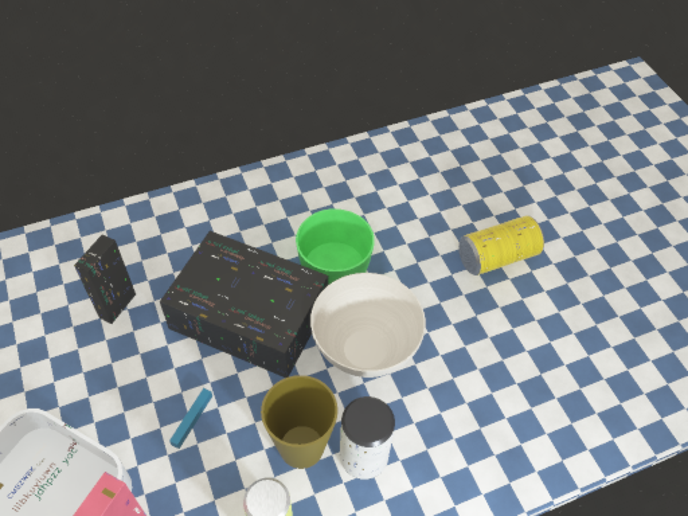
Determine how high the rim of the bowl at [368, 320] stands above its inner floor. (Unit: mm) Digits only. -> 84
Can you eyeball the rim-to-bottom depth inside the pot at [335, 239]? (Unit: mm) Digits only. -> 72
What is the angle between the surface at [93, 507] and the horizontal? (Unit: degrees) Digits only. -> 0
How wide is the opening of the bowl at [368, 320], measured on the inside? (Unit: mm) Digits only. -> 156
